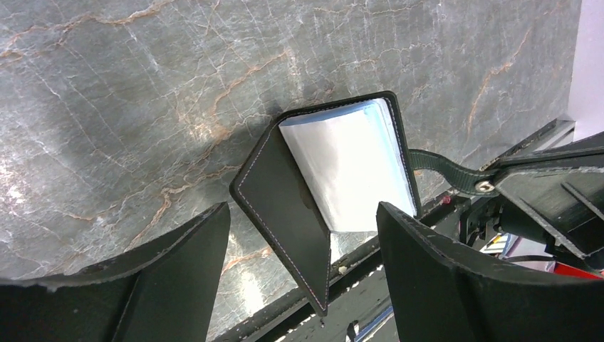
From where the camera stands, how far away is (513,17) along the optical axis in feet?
1.21

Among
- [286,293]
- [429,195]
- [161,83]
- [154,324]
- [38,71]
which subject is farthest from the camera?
[429,195]

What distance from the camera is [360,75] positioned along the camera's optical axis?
0.24m

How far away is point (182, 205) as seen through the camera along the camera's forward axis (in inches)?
7.11

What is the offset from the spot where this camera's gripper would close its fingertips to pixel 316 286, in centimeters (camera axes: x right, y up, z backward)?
(0.8, -4.9, -3.4)

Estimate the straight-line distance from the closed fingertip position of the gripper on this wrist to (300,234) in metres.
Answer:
0.04

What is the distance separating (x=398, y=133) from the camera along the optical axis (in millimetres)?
185

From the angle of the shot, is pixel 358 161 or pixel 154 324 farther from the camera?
pixel 358 161

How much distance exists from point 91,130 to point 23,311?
12.7 centimetres

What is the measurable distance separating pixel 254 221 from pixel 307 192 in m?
0.07

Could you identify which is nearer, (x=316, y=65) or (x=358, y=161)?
(x=358, y=161)

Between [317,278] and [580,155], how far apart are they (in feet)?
0.53

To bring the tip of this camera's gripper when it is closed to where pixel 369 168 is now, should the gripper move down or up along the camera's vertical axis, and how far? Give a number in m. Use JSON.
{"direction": "up", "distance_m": 0.021}

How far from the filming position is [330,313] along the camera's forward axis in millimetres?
276

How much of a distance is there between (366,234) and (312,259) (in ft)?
0.35

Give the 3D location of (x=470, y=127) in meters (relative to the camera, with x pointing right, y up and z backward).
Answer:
(0.190, 0.052, -0.357)

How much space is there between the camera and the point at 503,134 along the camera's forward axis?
413 mm

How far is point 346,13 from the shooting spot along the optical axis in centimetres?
22.2

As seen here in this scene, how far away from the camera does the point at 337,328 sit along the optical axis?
0.934 feet

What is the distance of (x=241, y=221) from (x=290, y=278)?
0.226 feet

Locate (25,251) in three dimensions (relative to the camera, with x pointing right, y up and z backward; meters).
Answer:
(-0.131, -0.037, -0.142)

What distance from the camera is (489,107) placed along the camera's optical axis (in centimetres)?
37.5

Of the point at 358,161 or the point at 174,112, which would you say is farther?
the point at 358,161

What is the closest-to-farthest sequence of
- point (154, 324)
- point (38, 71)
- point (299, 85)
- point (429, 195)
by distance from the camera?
point (154, 324) < point (38, 71) < point (299, 85) < point (429, 195)

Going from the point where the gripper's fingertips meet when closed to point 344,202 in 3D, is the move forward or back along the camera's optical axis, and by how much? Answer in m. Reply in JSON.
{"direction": "forward", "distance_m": 0.061}

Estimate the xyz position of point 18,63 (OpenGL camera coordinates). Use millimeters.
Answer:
(-121, 46, -129)
